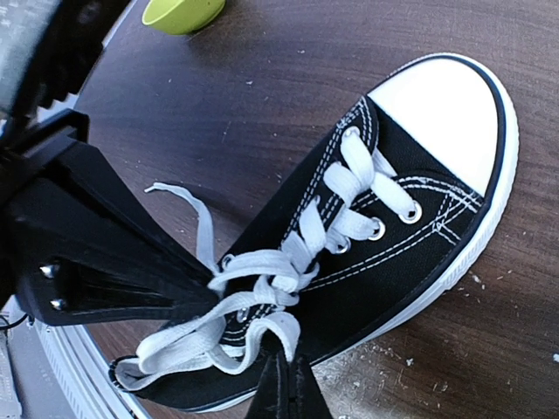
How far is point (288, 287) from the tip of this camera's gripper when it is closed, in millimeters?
28

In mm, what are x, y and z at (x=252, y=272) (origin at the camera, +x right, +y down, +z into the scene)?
(-10, 21, 95)

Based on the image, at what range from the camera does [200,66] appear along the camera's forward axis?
260mm

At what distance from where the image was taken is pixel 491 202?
0.10 metres

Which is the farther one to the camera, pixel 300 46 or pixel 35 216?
pixel 300 46

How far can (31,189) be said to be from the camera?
0.07m

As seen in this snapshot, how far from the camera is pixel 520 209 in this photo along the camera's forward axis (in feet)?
0.36

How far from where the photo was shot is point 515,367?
3.65 inches

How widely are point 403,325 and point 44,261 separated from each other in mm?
149

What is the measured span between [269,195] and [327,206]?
0.08m

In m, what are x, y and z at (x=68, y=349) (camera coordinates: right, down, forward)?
(-0.272, 0.179, 0.275)

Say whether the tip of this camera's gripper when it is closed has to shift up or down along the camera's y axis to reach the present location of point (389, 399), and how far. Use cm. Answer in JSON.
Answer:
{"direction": "down", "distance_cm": 3.9}

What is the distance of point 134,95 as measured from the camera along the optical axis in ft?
1.05

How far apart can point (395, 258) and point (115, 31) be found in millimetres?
687

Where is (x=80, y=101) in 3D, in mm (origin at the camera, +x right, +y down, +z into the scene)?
(-395, -206, 458)

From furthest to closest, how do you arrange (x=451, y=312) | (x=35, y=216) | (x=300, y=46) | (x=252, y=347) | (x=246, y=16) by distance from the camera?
(x=246, y=16)
(x=300, y=46)
(x=451, y=312)
(x=252, y=347)
(x=35, y=216)

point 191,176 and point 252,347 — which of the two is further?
point 191,176

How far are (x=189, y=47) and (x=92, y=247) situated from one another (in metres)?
0.28

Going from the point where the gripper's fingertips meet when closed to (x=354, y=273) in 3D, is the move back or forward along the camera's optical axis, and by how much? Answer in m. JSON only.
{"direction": "forward", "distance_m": 0.027}

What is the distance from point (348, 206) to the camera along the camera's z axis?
0.358 ft

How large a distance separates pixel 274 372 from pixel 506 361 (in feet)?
0.35

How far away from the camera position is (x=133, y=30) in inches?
16.63

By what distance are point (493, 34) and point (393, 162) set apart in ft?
0.41

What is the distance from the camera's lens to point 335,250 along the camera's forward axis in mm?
118

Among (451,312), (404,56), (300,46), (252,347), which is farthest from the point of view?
(300,46)

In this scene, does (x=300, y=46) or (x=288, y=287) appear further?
(x=300, y=46)

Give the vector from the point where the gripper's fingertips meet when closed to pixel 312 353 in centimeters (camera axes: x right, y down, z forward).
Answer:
(1.1, 0.9, 2.7)
